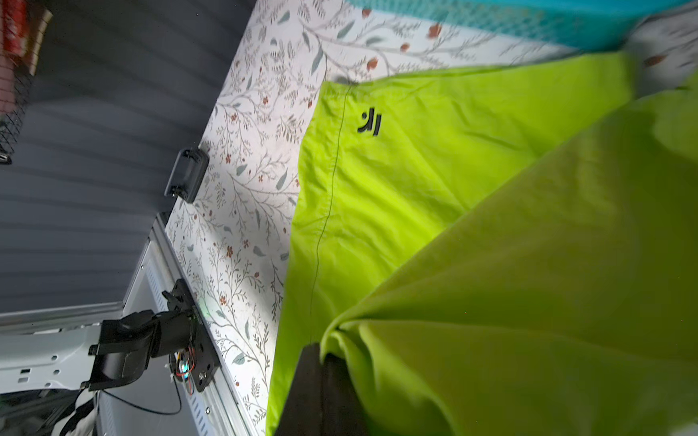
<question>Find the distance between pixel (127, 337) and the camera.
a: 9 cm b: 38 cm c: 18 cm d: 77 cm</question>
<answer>b</answer>
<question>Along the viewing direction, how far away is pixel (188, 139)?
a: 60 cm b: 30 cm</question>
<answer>a</answer>
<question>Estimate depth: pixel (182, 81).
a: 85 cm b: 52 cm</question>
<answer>b</answer>
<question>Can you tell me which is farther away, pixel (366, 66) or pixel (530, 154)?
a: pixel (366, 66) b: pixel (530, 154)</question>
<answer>a</answer>
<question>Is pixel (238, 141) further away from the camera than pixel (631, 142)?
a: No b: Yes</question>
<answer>b</answer>
